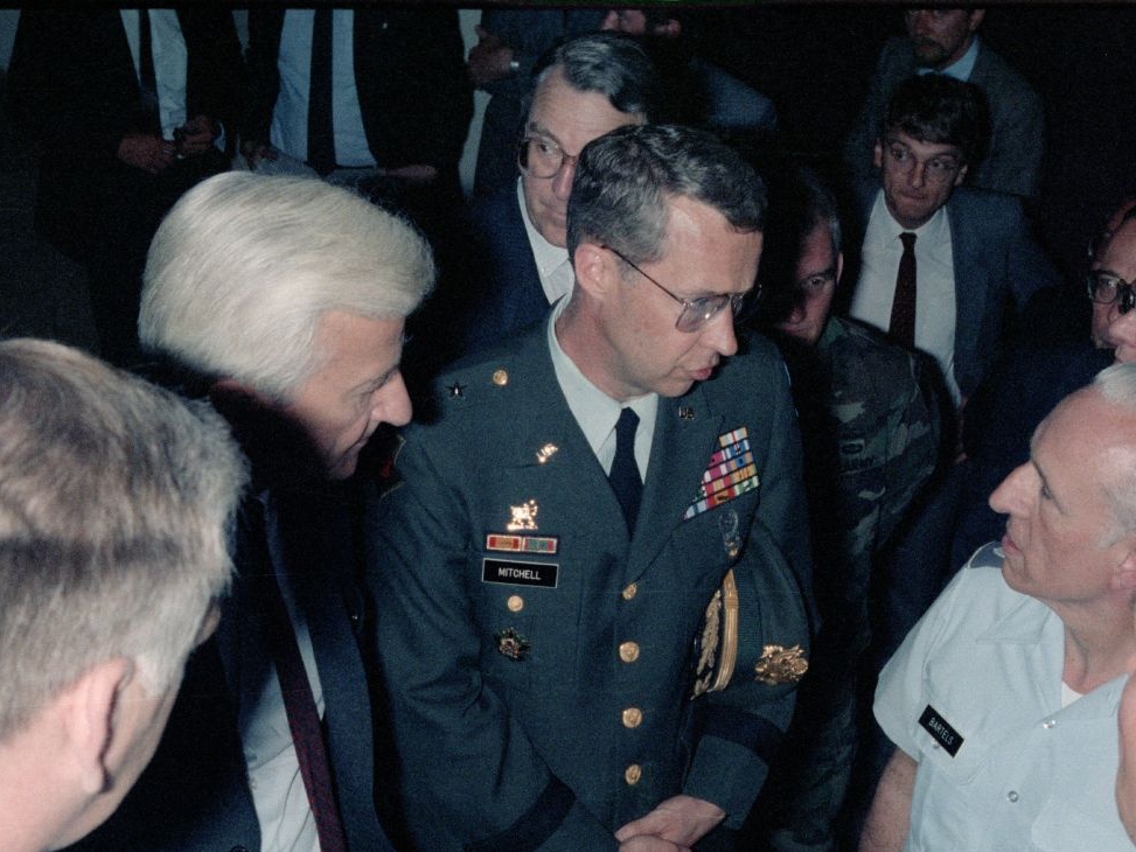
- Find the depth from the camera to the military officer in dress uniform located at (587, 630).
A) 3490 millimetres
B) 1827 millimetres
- B)
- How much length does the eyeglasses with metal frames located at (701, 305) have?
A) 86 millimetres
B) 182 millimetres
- B)
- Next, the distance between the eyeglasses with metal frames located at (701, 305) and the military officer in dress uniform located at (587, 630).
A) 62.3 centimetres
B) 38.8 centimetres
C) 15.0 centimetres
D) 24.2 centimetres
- B)
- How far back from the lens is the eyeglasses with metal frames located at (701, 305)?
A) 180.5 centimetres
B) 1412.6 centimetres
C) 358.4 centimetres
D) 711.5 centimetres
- A)
